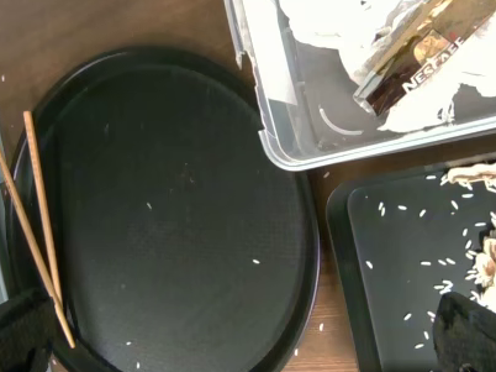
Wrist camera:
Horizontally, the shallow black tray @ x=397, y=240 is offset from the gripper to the right.
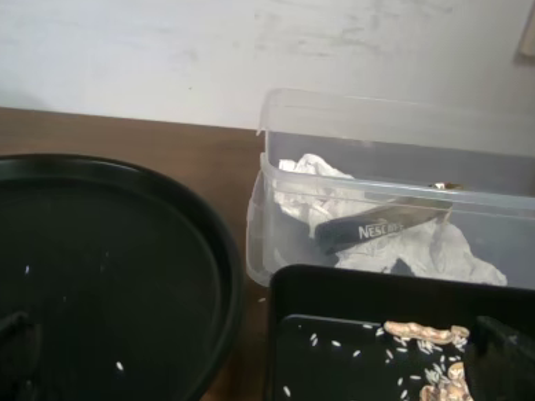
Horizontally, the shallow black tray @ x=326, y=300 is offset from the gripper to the right.
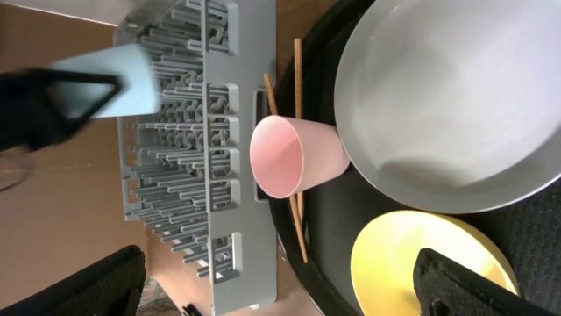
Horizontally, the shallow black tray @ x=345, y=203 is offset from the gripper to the right.
